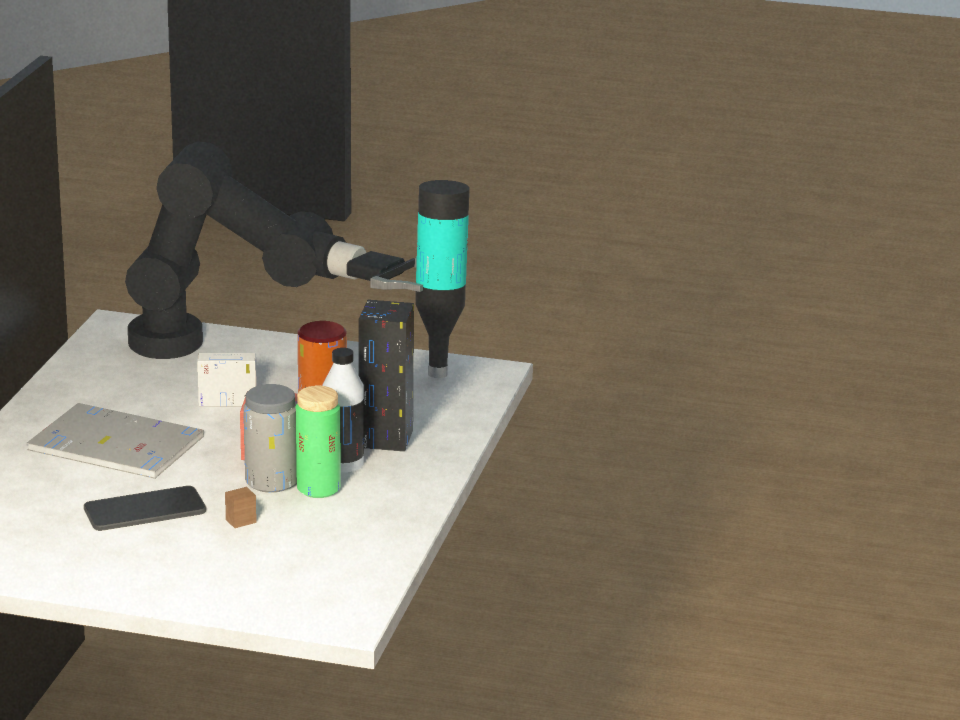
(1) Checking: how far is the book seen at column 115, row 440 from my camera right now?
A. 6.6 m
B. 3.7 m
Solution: B
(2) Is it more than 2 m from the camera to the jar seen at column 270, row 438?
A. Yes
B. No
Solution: A
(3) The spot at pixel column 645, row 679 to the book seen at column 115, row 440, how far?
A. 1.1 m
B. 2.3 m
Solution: A
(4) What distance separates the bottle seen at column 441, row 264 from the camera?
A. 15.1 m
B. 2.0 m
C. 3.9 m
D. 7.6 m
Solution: C
